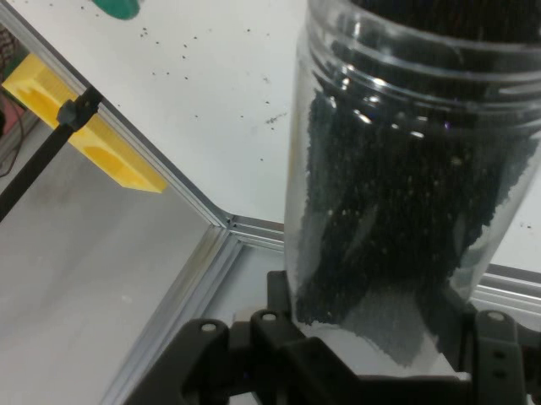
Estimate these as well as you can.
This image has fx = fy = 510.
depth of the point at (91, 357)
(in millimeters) 1053 mm.
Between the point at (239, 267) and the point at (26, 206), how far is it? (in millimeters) 770 mm.
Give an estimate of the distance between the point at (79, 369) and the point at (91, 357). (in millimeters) 34 mm.
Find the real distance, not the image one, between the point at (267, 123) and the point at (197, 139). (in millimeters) 151 mm.
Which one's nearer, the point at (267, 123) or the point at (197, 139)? The point at (267, 123).
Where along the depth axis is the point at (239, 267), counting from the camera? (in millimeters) 1036 mm.
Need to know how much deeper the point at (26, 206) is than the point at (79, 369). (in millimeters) 416 mm.
